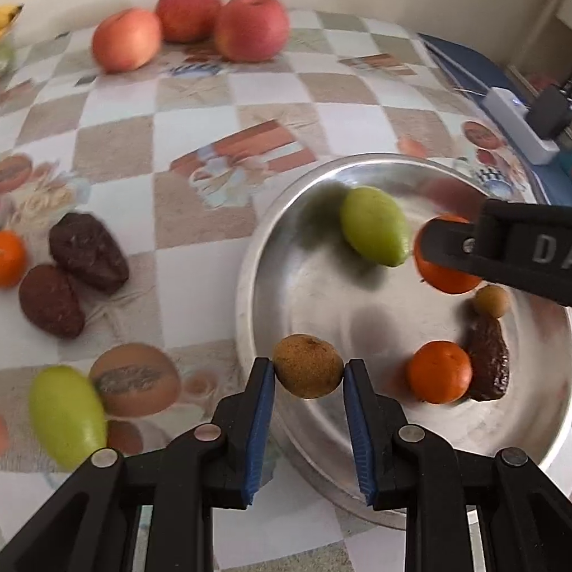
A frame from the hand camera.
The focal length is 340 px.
The green fruit at 375,225 is approximately 51 mm in width.
The vector from the wrinkled dark brown fruit at 85,250 to the small orange at 440,371 has a length of 201 mm.
